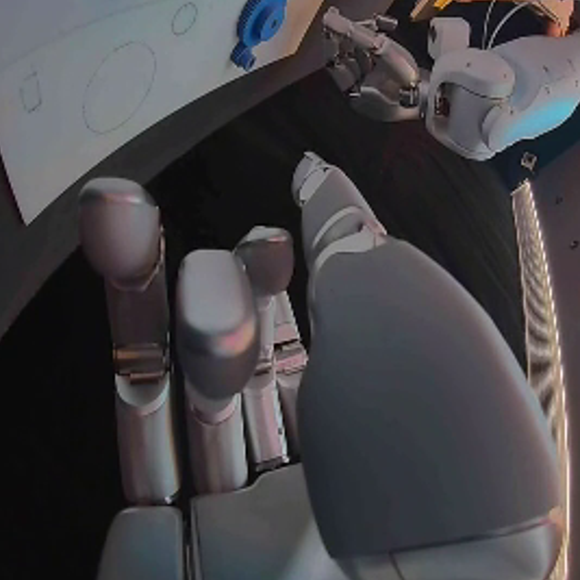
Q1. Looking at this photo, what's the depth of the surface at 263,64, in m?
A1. 0.345

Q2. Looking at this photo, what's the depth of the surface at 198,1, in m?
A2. 0.174

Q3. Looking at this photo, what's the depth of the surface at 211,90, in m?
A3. 0.305

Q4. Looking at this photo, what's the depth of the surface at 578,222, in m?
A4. 1.367

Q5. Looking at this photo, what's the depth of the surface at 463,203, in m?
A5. 1.527

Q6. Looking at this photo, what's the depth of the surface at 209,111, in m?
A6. 0.338

